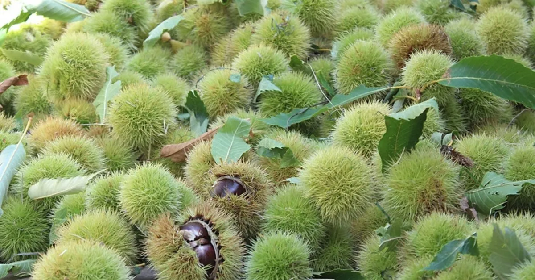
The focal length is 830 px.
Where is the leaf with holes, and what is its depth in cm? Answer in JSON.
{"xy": [403, 131], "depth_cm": 61.8}
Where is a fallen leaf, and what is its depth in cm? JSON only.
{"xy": [185, 146], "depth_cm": 73.6}
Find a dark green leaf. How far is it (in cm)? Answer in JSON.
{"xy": [320, 109], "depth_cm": 71.9}
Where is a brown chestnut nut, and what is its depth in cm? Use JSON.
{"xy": [228, 187], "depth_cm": 65.3}
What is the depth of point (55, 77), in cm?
79.6
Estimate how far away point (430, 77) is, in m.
0.697
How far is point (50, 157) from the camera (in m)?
0.702
